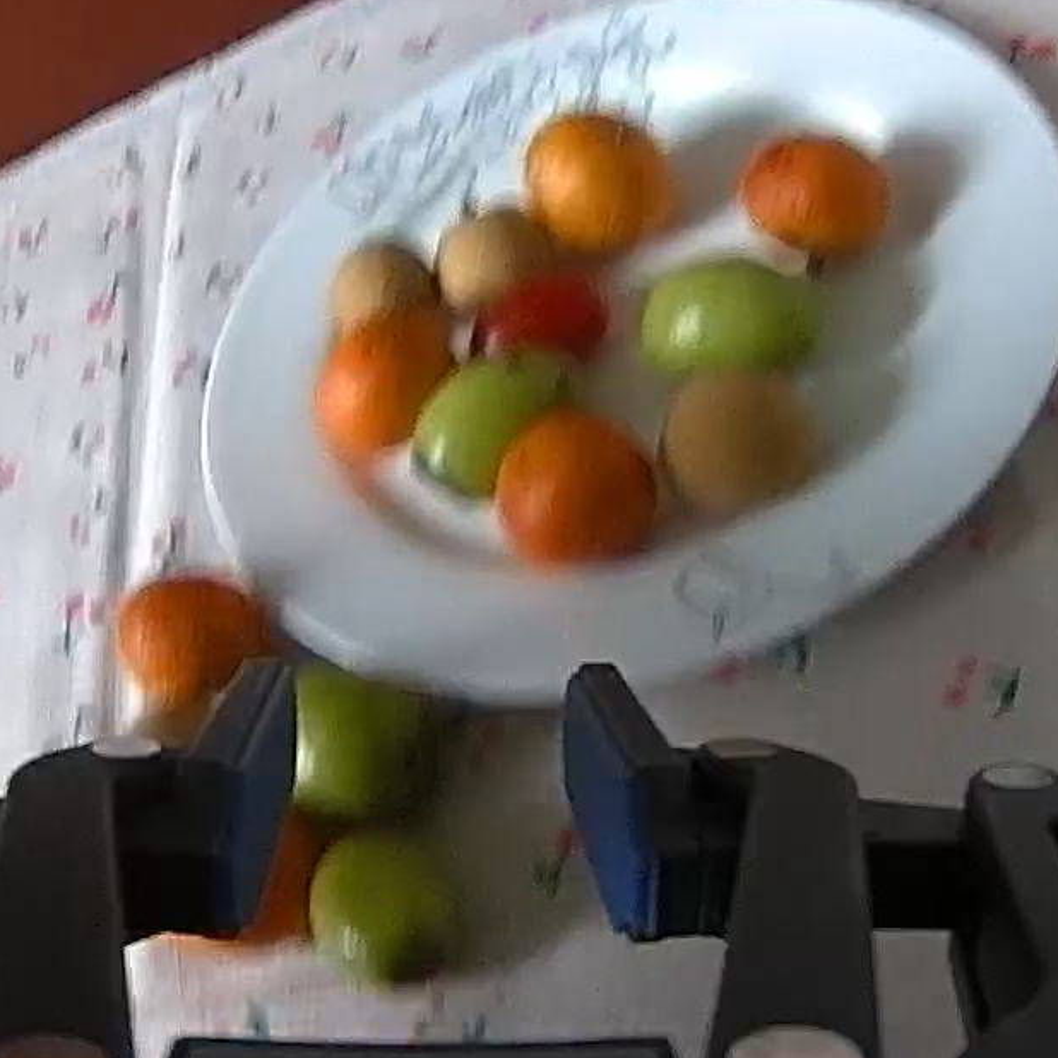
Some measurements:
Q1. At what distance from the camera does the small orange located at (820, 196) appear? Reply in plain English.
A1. That's 24.6 centimeters.

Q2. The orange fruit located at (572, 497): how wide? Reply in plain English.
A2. Somewhere near 2.9 centimeters.

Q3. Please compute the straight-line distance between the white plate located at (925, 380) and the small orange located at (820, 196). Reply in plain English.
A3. Close to 4.4 centimeters.

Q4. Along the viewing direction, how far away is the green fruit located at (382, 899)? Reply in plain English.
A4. 19.9 centimeters or so.

